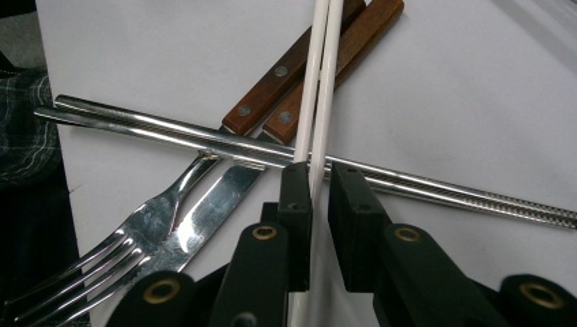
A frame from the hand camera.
Input: Is the white plastic chopsticks located at column 317, row 82 nearer to the camera than the point at column 66, row 146, or the other way round?
A. the white plastic chopsticks located at column 317, row 82
B. the point at column 66, row 146
Output: A
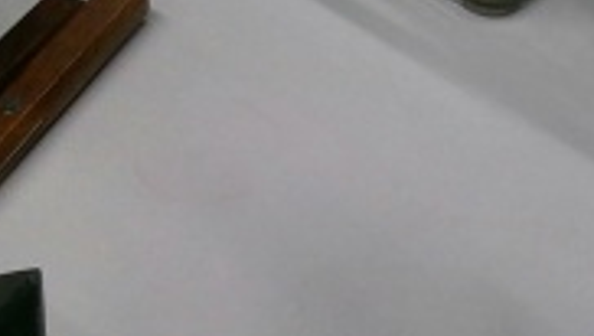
Input: Is the point at column 301, row 128 nearer to the camera than the point at column 282, row 262, or the other way round?
A. the point at column 282, row 262
B. the point at column 301, row 128
Output: A
